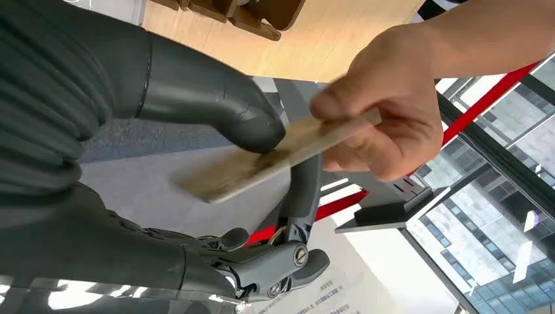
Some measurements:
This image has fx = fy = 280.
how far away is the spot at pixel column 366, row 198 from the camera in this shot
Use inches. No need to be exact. Roughly 45 inches from the viewpoint.
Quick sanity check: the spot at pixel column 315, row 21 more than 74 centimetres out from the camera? no
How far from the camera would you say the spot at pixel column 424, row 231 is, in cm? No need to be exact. That's 331 centimetres.
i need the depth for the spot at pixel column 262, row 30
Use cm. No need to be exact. It's roughly 17 centimetres from the lens.
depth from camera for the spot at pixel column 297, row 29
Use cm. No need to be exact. Roughly 37 centimetres from the viewpoint.
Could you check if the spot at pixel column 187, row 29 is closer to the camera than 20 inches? yes
